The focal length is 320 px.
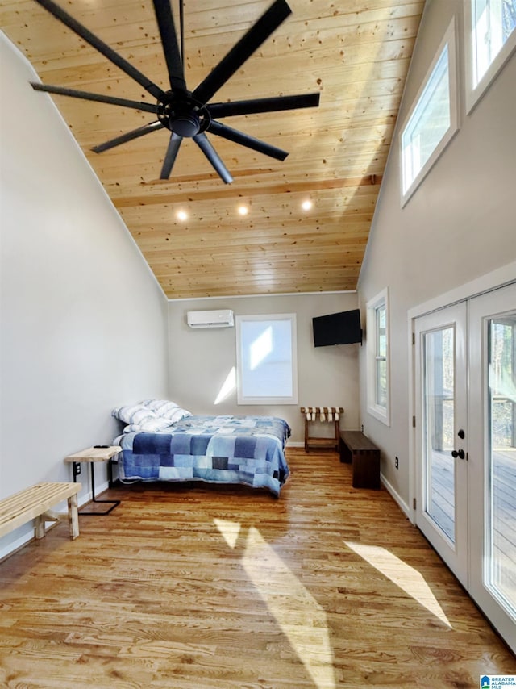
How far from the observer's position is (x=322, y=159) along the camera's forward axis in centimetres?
343

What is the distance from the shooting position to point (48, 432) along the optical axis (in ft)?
9.45

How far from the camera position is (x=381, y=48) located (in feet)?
8.73

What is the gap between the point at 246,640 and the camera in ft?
5.51

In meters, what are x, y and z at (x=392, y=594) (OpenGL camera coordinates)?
(0.85, -1.58, -1.99)

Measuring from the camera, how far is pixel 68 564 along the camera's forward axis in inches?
92.0

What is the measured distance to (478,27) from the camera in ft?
5.91

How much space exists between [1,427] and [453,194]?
365cm

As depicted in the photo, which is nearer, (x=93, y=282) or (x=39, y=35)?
(x=39, y=35)

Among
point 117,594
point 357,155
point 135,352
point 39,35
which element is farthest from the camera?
point 135,352

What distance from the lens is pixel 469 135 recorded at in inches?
72.7

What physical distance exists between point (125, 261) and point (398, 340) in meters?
3.55

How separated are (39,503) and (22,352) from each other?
1.19m

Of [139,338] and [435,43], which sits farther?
[139,338]

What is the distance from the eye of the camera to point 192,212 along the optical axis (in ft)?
13.1

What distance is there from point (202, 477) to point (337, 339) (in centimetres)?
279

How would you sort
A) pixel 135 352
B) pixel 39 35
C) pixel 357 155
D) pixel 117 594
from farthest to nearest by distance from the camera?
pixel 135 352
pixel 357 155
pixel 39 35
pixel 117 594

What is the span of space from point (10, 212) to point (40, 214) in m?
0.31

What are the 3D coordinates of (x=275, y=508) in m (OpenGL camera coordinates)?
(0.17, -1.64, -3.15)

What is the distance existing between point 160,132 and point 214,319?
277 cm

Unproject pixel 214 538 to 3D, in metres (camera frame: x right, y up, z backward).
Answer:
(-0.36, -1.63, -2.65)

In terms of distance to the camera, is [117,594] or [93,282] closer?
[117,594]

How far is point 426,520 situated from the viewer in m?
2.56
